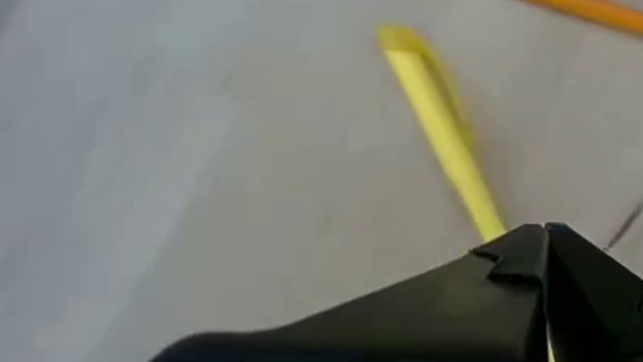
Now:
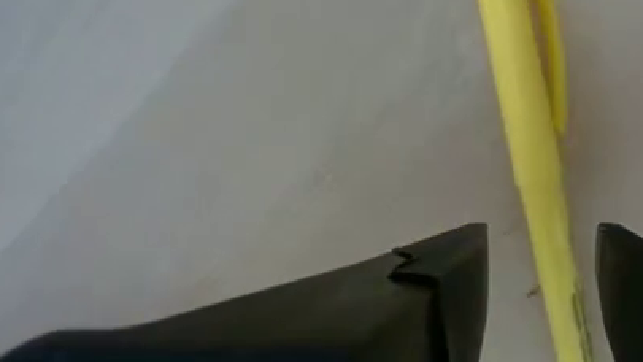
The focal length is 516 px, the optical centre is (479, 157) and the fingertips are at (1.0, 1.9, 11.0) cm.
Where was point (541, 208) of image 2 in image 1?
[470, 194]
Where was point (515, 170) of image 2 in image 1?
[446, 174]
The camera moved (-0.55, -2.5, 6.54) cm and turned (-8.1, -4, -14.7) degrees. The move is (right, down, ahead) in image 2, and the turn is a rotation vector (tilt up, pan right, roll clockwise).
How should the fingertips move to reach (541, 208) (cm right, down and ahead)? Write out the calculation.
Match in image 1: (470, 194)
Lens distortion: small
Corrected for the turn = (470, 194) rotated by (8.1, 4, 14.7) degrees = (506, 123)
Disparity in y = 123 - 208 = -85 px
Pixels from centre = 123 - 157 = -34 px
Depth = (focal length * move down - pixels from centre * move ahead) / disparity = (516 * (-2.5) - (-34) * 6.54) / (-85) = (-1290 - (-222.36)) / (-85) = -1067.64 / (-85) = 12.6 cm
Right of the camera = (x - centre x) * depth / focal length = (541 - 479) * 12.6 / 516 = 1.5 cm
Down from the camera = (y - centre y) * depth / focal length = (208 - 157) * 12.6 / 516 = 1.2 cm
From the fingertips = (right, down, depth) - fingertips = (1.5, 1.2, 12.6) - (1.0, 1.9, 11.0) = (0.5, -0.7, 1.6) cm
Between the fingers? no
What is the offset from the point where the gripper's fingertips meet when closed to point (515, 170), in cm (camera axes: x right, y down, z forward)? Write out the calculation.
Match in image 1: (446, 174)
Lens distortion: small
Corrected for the turn = (446, 174) rotated by (8.1, 4, 14.7) degrees = (488, 97)
Disparity in y = 97 - 170 = -73 px
Pixels from centre = 97 - 157 = -60 px
Depth = (focal length * move down - pixels from centre * move ahead) / disparity = (516 * (-2.5) - (-60) * 6.54) / (-73) = (-1290 - (-392.4)) / (-73) = -897.6 / (-73) = 12.3 cm
Right of the camera = (x - centre x) * depth / focal length = (515 - 479) * 12.3 / 516 = 0.9 cm
Down from the camera = (y - centre y) * depth / focal length = (170 - 157) * 12.3 / 516 = 0.3 cm
From the fingertips = (right, down, depth) - fingertips = (0.9, 0.3, 12.3) - (1.0, 1.9, 11.0) = (-0.1, -1.6, 1.3) cm
Between the fingers? no
